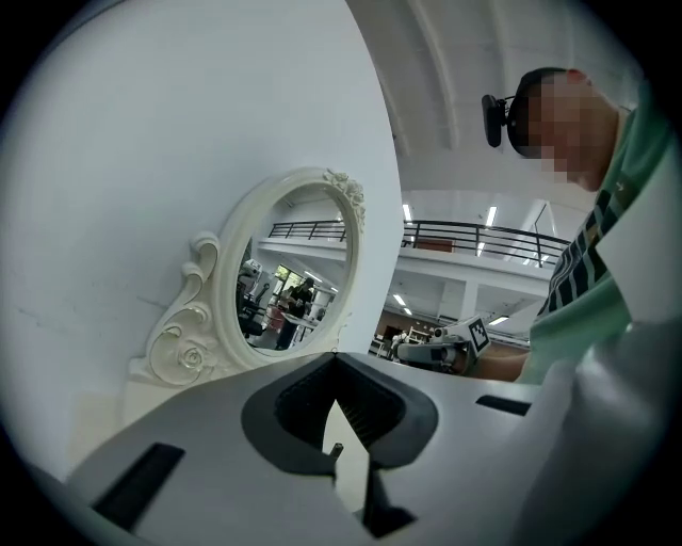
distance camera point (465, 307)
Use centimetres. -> 222.2 centimetres
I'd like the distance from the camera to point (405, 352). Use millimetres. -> 228 millimetres
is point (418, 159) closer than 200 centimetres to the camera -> no
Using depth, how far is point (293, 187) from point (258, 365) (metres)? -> 0.448 metres
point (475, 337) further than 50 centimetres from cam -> no
